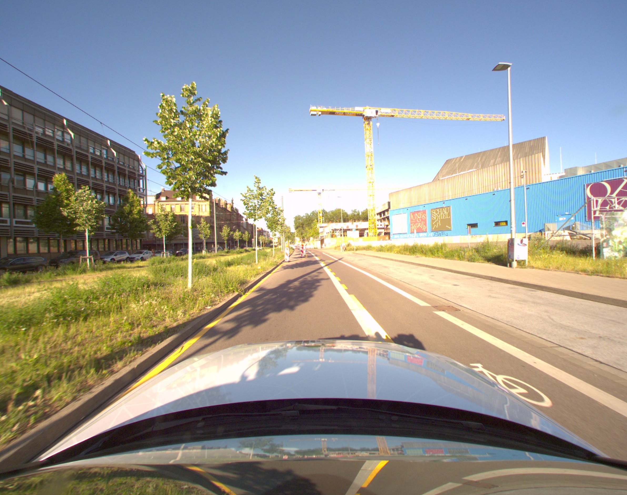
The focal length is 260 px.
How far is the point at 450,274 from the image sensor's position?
35.9 ft

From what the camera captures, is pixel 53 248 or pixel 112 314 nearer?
pixel 112 314

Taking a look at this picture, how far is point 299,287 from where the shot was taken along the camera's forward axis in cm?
901

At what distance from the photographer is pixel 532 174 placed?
51.3m

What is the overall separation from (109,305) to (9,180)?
4257 centimetres

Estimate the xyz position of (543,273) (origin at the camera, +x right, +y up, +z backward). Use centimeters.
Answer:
(803, -89, -900)

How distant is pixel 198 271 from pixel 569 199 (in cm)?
4294

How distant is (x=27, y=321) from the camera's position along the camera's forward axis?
13.4 feet

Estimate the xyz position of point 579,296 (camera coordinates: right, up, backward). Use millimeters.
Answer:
(6386, -1165, -6198)

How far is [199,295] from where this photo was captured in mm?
6669

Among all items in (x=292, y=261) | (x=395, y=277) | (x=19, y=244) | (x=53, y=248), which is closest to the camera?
(x=395, y=277)

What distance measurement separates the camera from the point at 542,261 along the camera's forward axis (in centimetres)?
1057

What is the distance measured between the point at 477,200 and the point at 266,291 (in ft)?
148

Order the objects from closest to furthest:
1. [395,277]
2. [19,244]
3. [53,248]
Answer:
[395,277] → [19,244] → [53,248]

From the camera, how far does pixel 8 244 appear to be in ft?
99.3

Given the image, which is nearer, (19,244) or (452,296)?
(452,296)

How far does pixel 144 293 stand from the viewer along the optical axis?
23.3 feet

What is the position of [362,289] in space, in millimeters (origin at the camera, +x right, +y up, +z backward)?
(1616, -1368, -8459)

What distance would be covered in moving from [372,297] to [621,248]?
11.9 m

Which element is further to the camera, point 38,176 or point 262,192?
point 38,176

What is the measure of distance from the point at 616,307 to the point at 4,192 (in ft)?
160

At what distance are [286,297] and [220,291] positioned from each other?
2.09 m

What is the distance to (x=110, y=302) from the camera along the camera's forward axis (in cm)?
558
